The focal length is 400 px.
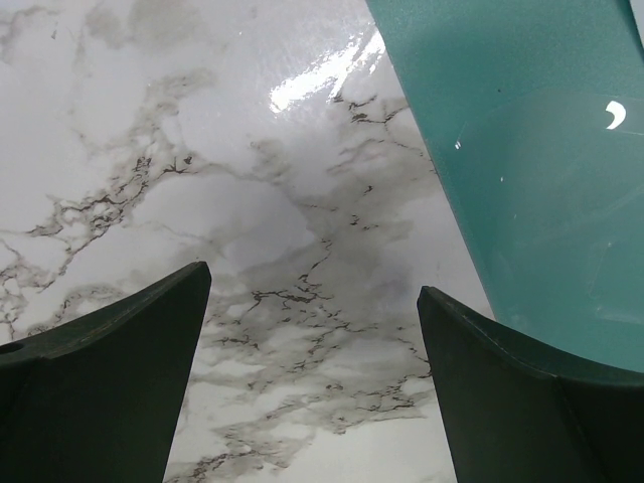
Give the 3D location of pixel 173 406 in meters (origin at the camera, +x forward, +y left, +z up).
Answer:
(0.122, 0.047, -0.050)

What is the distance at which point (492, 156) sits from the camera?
139 mm

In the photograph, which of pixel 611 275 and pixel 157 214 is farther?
pixel 157 214

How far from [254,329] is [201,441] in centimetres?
9.3

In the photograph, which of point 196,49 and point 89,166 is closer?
point 196,49

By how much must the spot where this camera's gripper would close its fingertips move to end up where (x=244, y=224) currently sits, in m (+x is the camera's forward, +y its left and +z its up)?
(0.019, 0.028, 0.028)

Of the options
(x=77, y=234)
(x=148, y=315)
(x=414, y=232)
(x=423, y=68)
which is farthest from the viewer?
(x=77, y=234)

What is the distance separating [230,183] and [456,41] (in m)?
0.098

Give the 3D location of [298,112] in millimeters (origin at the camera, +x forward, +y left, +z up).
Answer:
(146, 10, 50)

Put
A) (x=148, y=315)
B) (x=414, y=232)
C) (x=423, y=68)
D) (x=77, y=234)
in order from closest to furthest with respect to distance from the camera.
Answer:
1. (x=148, y=315)
2. (x=423, y=68)
3. (x=414, y=232)
4. (x=77, y=234)

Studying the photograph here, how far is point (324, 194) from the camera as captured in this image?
0.156m

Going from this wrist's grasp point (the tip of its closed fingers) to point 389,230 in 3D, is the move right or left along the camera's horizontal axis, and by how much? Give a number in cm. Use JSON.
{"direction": "right", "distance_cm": 3.2}

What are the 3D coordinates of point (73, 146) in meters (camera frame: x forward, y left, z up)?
(0.169, 0.109, 0.043)

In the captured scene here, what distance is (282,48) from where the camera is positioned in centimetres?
13.8

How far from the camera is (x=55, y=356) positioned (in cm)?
7.3

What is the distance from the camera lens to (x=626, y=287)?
0.486ft

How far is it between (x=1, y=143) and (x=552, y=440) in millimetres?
228

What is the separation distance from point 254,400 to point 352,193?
0.413 ft

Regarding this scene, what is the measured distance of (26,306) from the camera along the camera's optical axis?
0.696 feet

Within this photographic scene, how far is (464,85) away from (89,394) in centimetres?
13.8

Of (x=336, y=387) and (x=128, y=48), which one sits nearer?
(x=128, y=48)

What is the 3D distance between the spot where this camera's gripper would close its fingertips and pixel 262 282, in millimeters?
36

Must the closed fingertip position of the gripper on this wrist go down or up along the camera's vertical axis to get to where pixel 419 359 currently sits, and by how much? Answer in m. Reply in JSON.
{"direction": "down", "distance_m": 0.033}

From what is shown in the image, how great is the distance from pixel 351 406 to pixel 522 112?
0.151 m

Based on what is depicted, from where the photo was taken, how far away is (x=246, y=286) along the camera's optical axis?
180mm

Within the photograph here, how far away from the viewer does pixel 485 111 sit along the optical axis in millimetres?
134

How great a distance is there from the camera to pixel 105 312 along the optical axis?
10.5 cm
